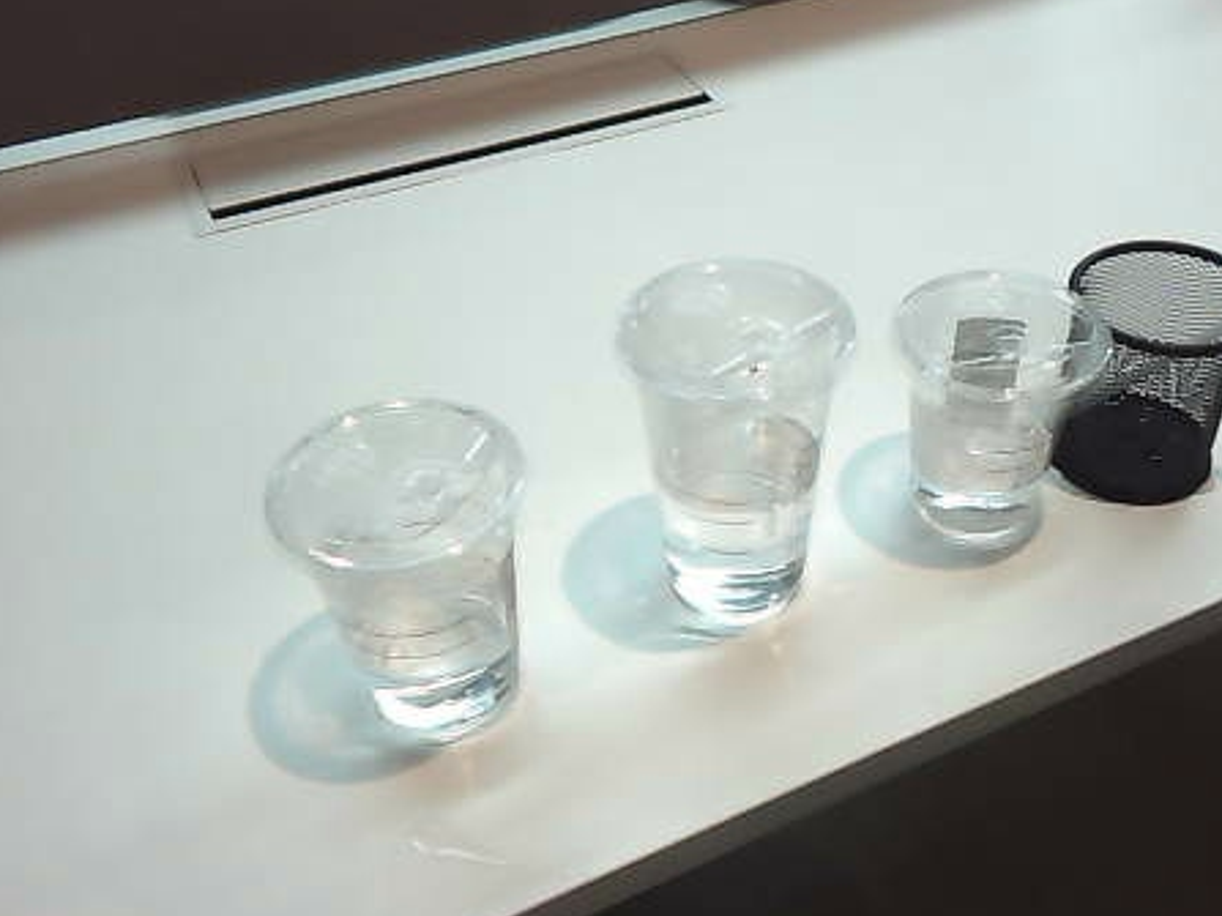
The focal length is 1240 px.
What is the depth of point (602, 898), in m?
0.49
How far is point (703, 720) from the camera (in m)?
0.54
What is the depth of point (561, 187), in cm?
86.6
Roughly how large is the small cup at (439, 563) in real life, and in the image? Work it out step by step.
Real size: about 13.7 cm
Edge pixels: (350, 412), (513, 687)
Size in pixels = sqrt((513 - 350)^2 + (687 - 412)^2) = 320 px
